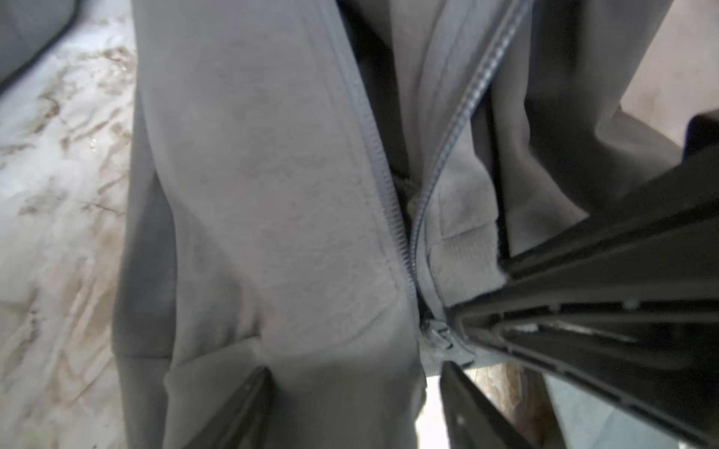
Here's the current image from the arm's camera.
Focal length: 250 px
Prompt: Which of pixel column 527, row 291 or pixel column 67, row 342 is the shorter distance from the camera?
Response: Going with pixel column 527, row 291.

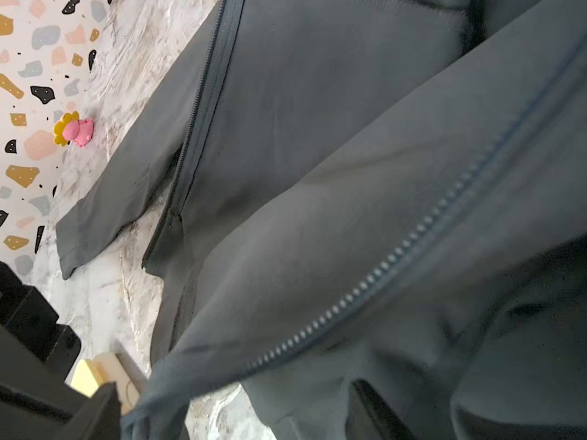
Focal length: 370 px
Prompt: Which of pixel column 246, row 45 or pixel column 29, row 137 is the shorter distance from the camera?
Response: Going with pixel column 246, row 45.

